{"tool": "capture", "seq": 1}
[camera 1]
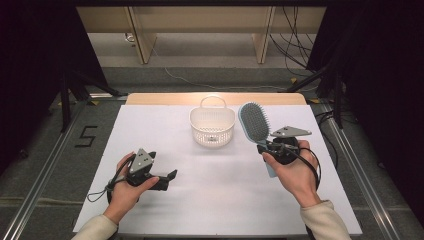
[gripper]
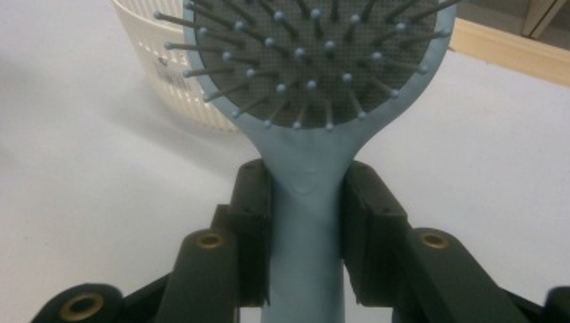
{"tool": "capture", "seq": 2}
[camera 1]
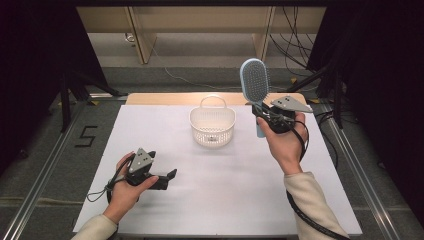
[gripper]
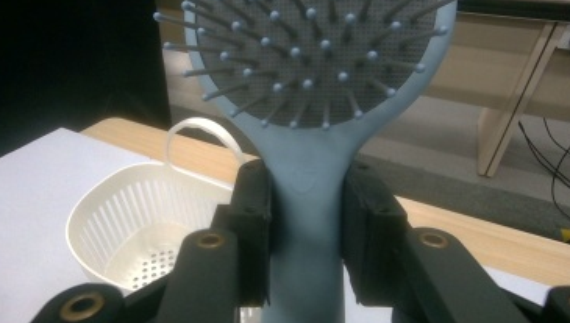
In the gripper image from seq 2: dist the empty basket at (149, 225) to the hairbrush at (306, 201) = 292 mm.
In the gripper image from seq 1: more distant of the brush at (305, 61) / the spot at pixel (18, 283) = The spot at pixel (18, 283).
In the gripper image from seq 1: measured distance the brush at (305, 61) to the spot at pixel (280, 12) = 13 mm.
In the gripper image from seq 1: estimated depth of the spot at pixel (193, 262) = 63 mm.
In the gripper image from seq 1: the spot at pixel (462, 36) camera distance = 413 mm.
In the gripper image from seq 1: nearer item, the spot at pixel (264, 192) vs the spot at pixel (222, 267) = The spot at pixel (222, 267).
